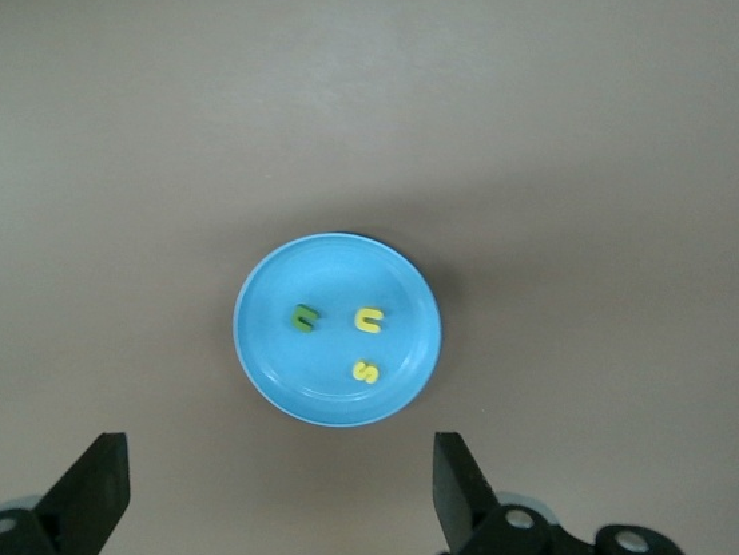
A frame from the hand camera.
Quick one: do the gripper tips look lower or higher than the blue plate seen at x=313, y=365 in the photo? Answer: lower
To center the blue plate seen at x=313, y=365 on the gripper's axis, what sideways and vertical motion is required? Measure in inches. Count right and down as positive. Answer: [0.3, 3.5]
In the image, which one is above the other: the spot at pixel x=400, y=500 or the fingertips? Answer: the fingertips
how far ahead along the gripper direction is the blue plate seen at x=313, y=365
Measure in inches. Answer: 13.9
